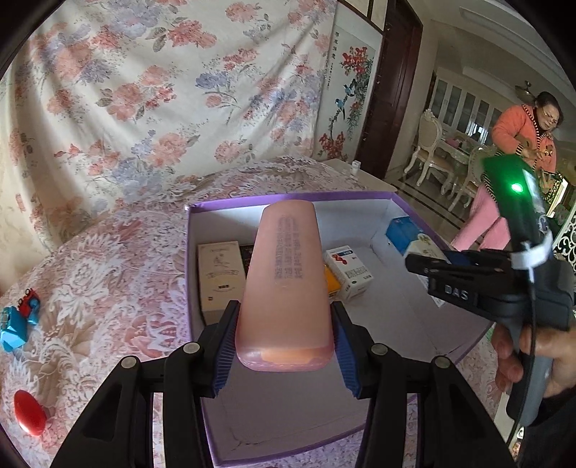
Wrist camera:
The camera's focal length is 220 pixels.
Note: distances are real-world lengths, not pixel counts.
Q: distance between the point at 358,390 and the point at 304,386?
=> 17.8cm
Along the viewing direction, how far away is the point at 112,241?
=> 32.6cm
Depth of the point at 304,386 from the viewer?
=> 20.8cm
